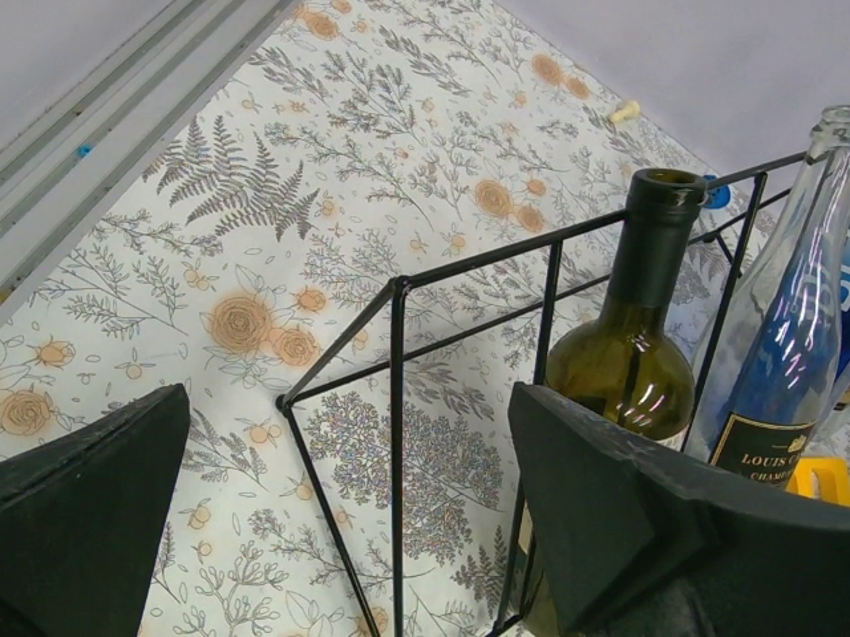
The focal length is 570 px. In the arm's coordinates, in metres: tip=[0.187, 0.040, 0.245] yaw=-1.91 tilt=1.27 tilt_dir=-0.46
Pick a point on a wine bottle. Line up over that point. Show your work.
Wine bottle: at (764, 394)
Going straight down, the gripper lands at: (223, 483)
Gap right in the image ≈ 0.324 m
Gap up in the image ≈ 0.055 m
Image right, in the arm's axes = (cos(yaw), sin(yaw)) = (cos(-1.91), sin(-1.91)) = (-0.333, -0.943)
Image up, in the arm's axes = (-sin(yaw), cos(yaw)) = (0.943, -0.333)
Move = gap right · image right + gap up · image up = 0.324 · (-0.333, -0.943) + 0.055 · (0.943, -0.333) = (-0.056, -0.324) m
Target = tip + move = (0.187, 0.040) + (-0.056, -0.324) = (0.131, -0.284) m
Length of the move = √((-0.056)² + (-0.324)²) = 0.329 m
Lined up to begin with (within 0.02 m)? 0.329 ≥ 0.02, so no
